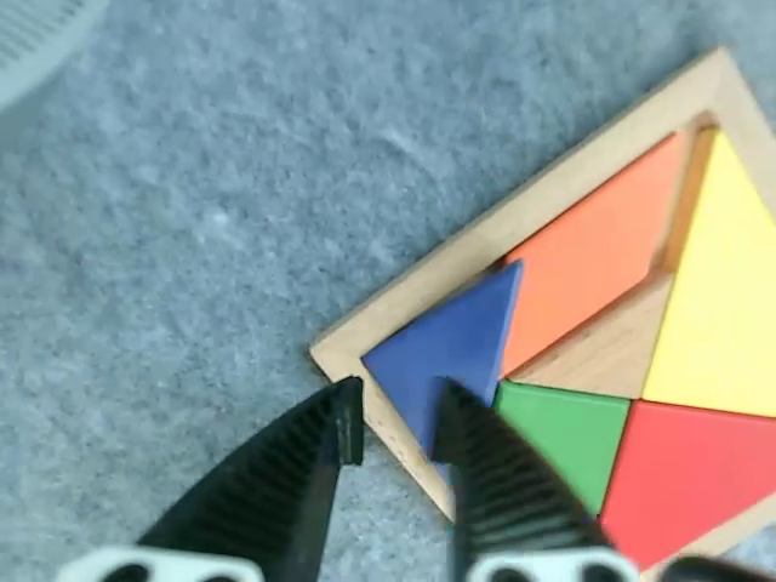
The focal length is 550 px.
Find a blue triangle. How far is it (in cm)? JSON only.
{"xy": [456, 340], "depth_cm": 13.8}
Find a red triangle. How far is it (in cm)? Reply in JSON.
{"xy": [694, 466], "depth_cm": 15.0}
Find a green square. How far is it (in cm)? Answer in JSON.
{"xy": [572, 427], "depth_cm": 14.6}
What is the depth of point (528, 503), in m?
0.087
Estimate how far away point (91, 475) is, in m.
0.155
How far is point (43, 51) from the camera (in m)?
0.083
